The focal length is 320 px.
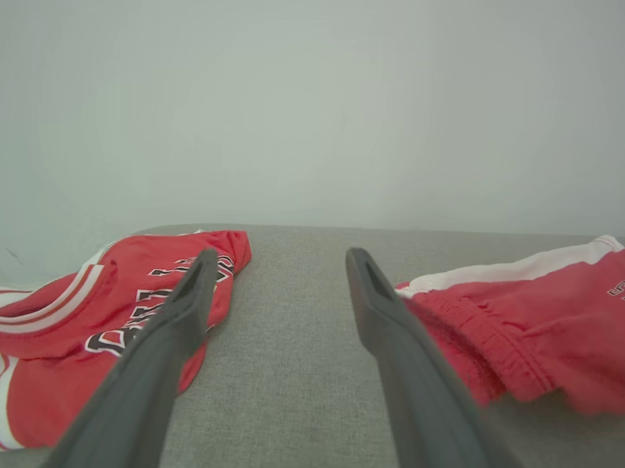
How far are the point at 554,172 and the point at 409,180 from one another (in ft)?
0.780

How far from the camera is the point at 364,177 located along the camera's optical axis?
1.934 ft

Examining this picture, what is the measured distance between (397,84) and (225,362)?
19.18 inches

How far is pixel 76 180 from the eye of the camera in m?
0.606

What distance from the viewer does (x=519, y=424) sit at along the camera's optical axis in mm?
202

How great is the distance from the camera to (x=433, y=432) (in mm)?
58

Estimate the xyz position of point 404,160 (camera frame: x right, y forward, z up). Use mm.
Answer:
(157, 575, 126)

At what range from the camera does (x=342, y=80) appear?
0.526 metres

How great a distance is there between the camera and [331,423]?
7.83 inches

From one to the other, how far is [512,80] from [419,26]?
0.546 feet

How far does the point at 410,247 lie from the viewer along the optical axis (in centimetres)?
39.9

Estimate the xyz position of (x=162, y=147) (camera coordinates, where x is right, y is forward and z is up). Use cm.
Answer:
(-28.1, 57.7, 16.2)

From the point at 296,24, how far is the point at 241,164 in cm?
23.7

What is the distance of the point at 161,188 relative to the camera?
0.610 m

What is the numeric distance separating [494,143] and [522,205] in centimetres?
12.9

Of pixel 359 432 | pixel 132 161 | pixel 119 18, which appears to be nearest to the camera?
pixel 359 432

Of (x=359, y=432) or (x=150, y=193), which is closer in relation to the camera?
(x=359, y=432)

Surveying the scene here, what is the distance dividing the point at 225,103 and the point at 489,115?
1.420 feet

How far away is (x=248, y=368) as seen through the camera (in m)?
0.230

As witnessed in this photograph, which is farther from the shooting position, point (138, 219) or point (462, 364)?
point (138, 219)

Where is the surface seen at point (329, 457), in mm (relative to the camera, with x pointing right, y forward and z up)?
(10, 182, -133)

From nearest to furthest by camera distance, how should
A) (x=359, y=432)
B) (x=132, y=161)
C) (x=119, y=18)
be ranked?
(x=359, y=432)
(x=119, y=18)
(x=132, y=161)
